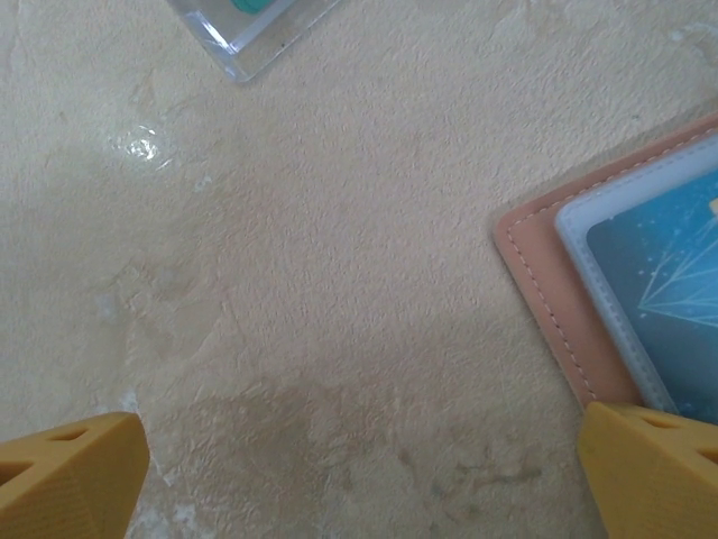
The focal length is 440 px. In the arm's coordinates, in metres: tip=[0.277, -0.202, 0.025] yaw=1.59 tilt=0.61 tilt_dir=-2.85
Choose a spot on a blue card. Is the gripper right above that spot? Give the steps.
Blue card: pixel (654, 252)
Spot straight below the gripper: (367, 415)
Error right in the picture ≈ 0.061 m
Error up in the picture ≈ 0.036 m
Picture right, in the arm's axes = (cos(yaw), sin(yaw)) = (cos(1.59), sin(1.59)) = (-0.019, 1.000)
Picture up, in the arm's axes = (-sin(yaw), cos(yaw)) = (-1.000, -0.019)
Move = error right · picture right + error up · picture up = 0.061 · (-0.019, 1.000) + 0.036 · (-1.000, -0.019) = (-0.037, 0.060) m
Target = tip + move = (0.277, -0.202) + (-0.037, 0.060) = (0.240, -0.142) m
Distance to move = √((-0.037)² + 0.060²) = 0.070 m
Lined up (within 0.02 m)? 0.070 ≥ 0.02, so no
